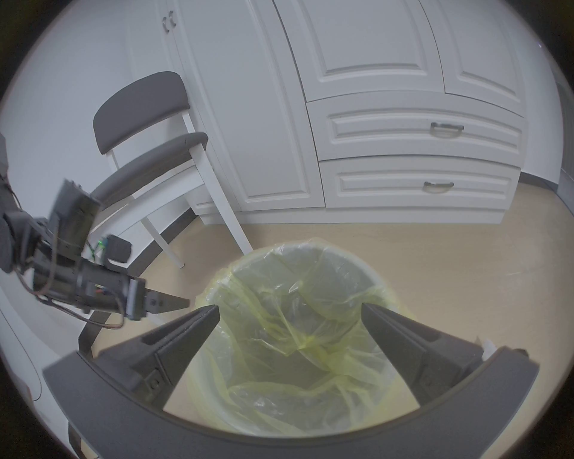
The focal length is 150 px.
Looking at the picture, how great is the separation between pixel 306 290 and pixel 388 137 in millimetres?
454

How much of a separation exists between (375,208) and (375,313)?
20.99 inches

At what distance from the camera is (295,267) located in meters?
0.24

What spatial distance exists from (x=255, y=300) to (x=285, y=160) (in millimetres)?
451

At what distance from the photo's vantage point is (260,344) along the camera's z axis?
8.33 inches

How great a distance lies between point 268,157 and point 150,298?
52.0 centimetres

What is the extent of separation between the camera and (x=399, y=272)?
373mm

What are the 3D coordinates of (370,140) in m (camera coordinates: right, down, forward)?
(0.240, -0.255, 0.376)

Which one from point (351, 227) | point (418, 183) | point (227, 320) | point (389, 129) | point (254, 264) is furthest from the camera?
point (351, 227)

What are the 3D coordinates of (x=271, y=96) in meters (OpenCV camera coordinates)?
(-0.048, -0.402, 0.377)

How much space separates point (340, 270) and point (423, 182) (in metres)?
0.46

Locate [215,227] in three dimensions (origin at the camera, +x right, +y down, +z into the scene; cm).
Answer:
(-42.5, -1.5, 88.4)

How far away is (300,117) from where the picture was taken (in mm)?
399

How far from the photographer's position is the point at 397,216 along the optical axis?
19.80 inches

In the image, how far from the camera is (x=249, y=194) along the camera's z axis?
663mm

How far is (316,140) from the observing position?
16.93 inches

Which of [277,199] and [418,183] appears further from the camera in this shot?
[277,199]

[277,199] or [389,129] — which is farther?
[277,199]

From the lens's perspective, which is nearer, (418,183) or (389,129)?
(389,129)

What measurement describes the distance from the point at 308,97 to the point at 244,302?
1.691 ft

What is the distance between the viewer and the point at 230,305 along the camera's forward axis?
201mm

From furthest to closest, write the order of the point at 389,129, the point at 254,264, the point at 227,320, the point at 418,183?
1. the point at 418,183
2. the point at 389,129
3. the point at 254,264
4. the point at 227,320

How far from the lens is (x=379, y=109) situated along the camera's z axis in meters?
0.31
